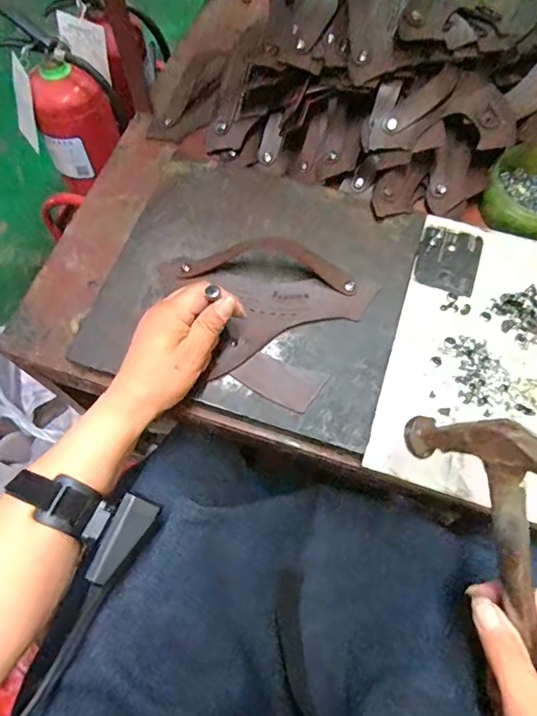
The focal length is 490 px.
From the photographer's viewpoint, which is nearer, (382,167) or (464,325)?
(464,325)

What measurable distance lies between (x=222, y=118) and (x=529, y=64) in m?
0.345

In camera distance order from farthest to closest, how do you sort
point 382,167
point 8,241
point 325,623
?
point 8,241 → point 382,167 → point 325,623

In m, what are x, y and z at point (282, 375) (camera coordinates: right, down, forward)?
(0.014, 0.017, 0.461)

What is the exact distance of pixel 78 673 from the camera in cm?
38.8

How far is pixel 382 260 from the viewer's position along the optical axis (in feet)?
1.663

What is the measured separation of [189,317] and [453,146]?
37.4cm

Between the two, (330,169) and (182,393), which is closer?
(182,393)

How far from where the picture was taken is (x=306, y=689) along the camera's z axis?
1.435 ft

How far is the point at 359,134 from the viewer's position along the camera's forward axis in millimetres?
542

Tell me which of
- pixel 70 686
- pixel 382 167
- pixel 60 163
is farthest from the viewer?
pixel 60 163

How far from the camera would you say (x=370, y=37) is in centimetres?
51.3

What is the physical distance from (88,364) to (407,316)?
1.061 feet

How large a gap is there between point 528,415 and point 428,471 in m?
0.110

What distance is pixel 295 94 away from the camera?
1.762ft

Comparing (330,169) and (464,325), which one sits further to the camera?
(330,169)

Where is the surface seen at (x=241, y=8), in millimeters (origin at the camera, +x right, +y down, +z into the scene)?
(-39, -511, 710)

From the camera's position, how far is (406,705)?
0.397 m

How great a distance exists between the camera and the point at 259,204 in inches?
21.76

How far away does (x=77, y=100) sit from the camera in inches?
31.24

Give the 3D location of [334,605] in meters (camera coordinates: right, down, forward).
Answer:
(0.066, 0.248, 0.486)

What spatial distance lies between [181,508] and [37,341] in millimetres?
241

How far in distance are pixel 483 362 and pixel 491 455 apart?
19.6 cm
